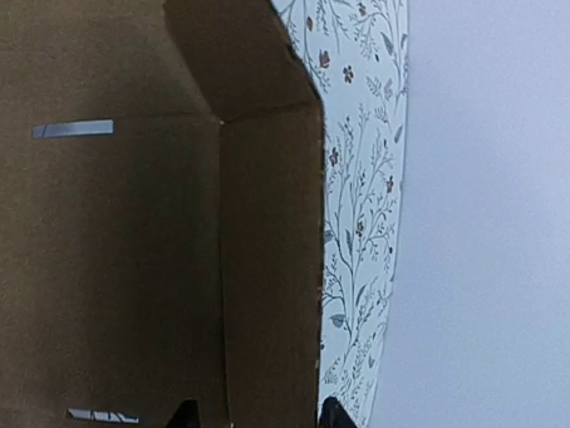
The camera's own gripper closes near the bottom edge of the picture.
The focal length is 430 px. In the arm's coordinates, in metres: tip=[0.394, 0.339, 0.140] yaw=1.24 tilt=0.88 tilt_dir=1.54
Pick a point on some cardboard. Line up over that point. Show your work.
Cardboard: at (131, 271)
Going straight down, the gripper lands at: (82, 310)
Gap right in the picture ≈ 0.016 m
Gap up in the picture ≈ 0.015 m
Picture right, in the arm's axes = (cos(yaw), sin(yaw)) = (cos(1.24), sin(1.24)) = (0.325, 0.946)
Picture up, in the arm's axes = (-sin(yaw), cos(yaw)) = (-0.946, 0.325)
Move = gap right * picture right + gap up * picture up = 0.016 * (0.325, 0.946) + 0.015 * (-0.946, 0.325) = (-0.009, 0.020) m
Goal = tip + move = (0.394, 0.339) + (-0.009, 0.020) = (0.385, 0.359) m
Distance to move = sqrt((-0.009)^2 + 0.020^2) = 0.022 m
Lined up to begin with (within 0.02 m)? 0.022 >= 0.02, so no
